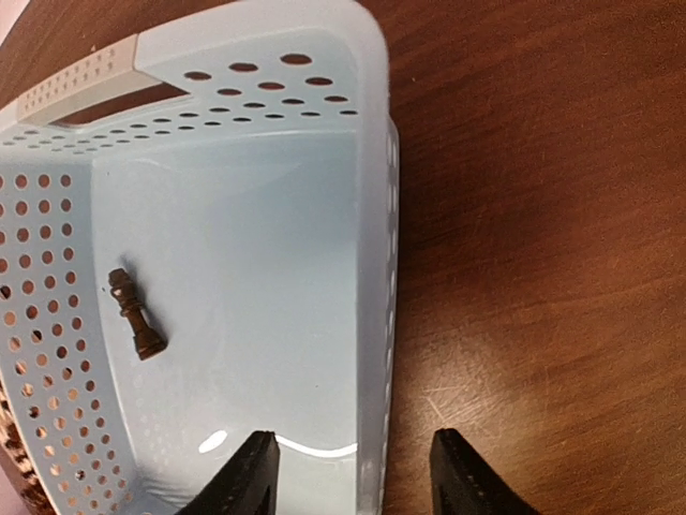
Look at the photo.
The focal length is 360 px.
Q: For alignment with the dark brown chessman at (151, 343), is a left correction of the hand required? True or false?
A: true
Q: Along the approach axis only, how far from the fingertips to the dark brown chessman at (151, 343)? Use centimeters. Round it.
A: 8
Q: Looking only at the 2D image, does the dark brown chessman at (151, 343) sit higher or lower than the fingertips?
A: higher
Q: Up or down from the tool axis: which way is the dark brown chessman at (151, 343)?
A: down
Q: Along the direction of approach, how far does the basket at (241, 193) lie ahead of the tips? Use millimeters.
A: 96
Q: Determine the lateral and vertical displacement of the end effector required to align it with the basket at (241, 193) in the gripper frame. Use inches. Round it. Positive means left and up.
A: 2, 2
